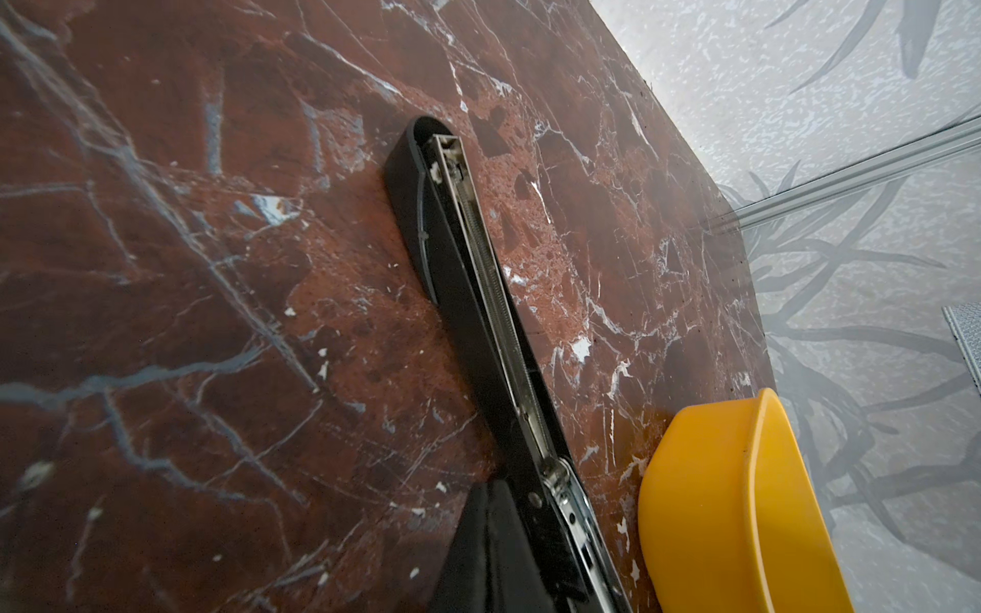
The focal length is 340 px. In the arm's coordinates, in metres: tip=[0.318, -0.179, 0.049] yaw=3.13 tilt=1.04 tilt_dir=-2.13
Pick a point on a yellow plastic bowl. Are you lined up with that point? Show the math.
Yellow plastic bowl: pixel (764, 478)
Going straight down, the gripper lands at: (408, 490)
Error right in the image ≈ 0.303 m
Error up in the image ≈ -0.011 m, ignoring height (the point only appears above the landing spot because of the viewpoint)
Image right, in the arm's axes = (cos(yaw), sin(yaw)) = (cos(3.13), sin(3.13)) = (-1.000, 0.012)
Image up, in the arm's axes = (-sin(yaw), cos(yaw)) = (-0.012, -1.000)
Move = error right × image right + error up × image up = 0.303 × (-1.000, 0.012) + (-0.011) × (-0.012, -1.000) = (-0.303, 0.015) m
Goal = tip + move = (0.318, -0.179) + (-0.303, 0.015) = (0.015, -0.164) m
Length of the move = √((-0.303)² + 0.015²) = 0.303 m
Lined up (within 0.02 m)? 0.303 ≥ 0.02, so no
